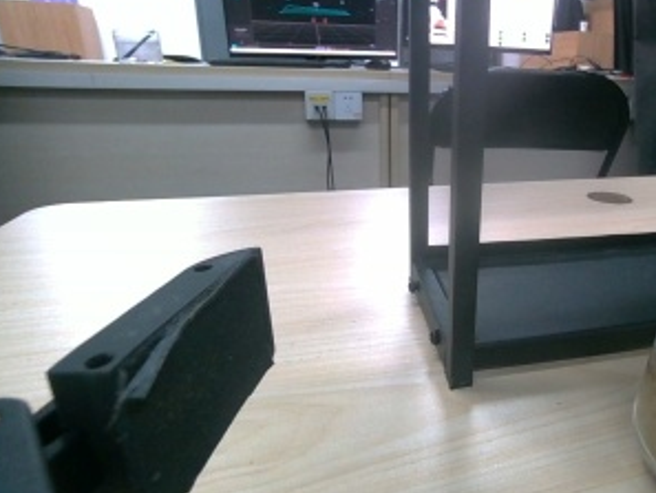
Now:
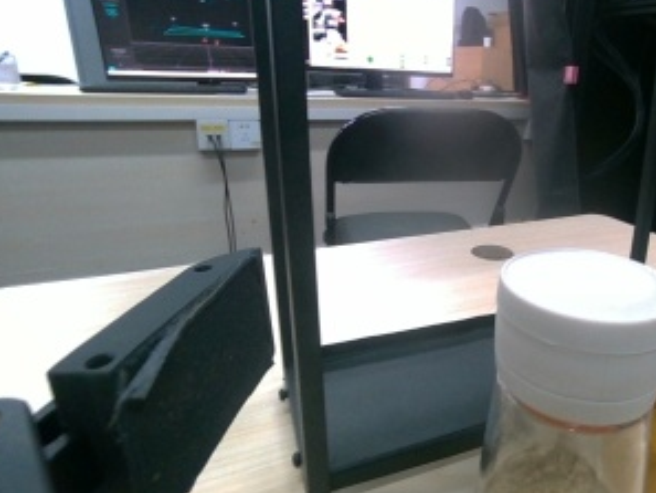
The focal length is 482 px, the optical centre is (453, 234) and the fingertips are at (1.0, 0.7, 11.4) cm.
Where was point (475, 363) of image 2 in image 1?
[613, 275]
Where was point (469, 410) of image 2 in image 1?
[613, 311]
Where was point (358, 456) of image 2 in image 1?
[502, 337]
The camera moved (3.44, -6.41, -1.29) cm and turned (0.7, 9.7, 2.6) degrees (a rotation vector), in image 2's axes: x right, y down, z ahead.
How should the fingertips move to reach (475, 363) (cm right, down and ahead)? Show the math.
Same point in image 1: (613, 275)
Lens distortion: small
Without the rotation = (613, 275) rotated by (-0.7, -9.7, -2.6) degrees = (528, 274)
Parallax in y = 274 - 363 = -89 px
Pixels from centre = 274 - 234 = 40 px
Depth = (focal length · move down - pixels from centre · move ahead) / parallax = (482 · (-6.41) - 40 · (-1.29)) / (-89) = (-3089.62 - (-51.6)) / (-89) = -3038.02 / (-89) = 34.1 cm
Right of the camera = (x - centre x) · depth / focal length = (475 - 453) · 34.1 / 482 = 1.6 cm
Down from the camera = (y - centre y) · depth / focal length = (363 - 234) · 34.1 / 482 = 9.1 cm
From the fingertips = (right, down, depth) - fingertips = (1.6, 9.1, 34.1) - (1.0, 0.7, 11.4) = (0.6, 8.4, 22.7) cm
Between the fingers? no
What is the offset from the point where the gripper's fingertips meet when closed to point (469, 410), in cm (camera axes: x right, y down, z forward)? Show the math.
Same point in image 1: (613, 311)
Lens distortion: small
Without the rotation = (613, 311) rotated by (-0.7, -9.7, -2.6) degrees = (530, 309)
Parallax in y = 309 - 410 = -101 px
Pixels from centre = 309 - 234 = 75 px
Depth = (focal length · move down - pixels from centre · move ahead) / parallax = (482 · (-6.41) - 75 · (-1.29)) / (-101) = (-3089.62 - (-96.75)) / (-101) = -2992.87 / (-101) = 29.6 cm
Right of the camera = (x - centre x) · depth / focal length = (469 - 453) · 29.6 / 482 = 1.0 cm
Down from the camera = (y - centre y) · depth / focal length = (410 - 234) · 29.6 / 482 = 10.8 cm
From the fingertips = (right, down, depth) - fingertips = (1.0, 10.8, 29.6) - (1.0, 0.7, 11.4) = (0.0, 10.1, 18.2) cm
Between the fingers? no
